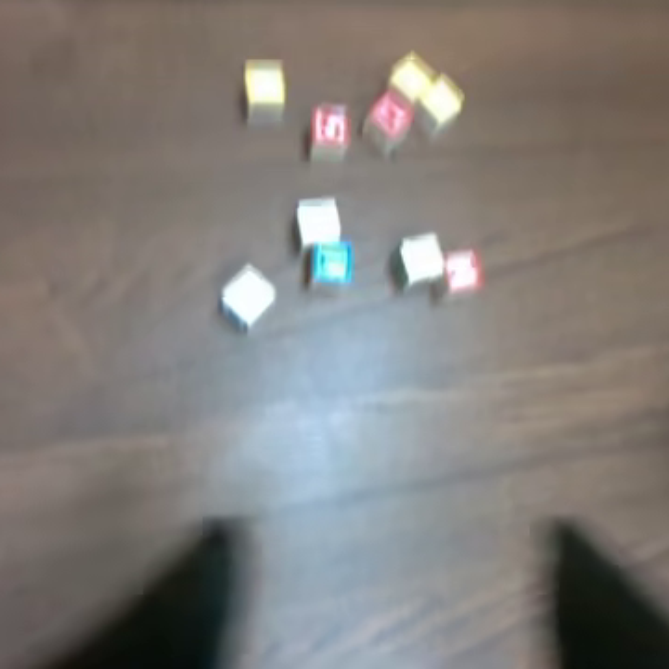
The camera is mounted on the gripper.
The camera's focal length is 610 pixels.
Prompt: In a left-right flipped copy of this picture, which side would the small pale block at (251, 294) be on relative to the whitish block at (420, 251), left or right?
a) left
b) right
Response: b

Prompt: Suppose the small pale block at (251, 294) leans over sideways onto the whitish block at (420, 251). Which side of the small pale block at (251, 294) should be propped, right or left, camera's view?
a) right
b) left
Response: a

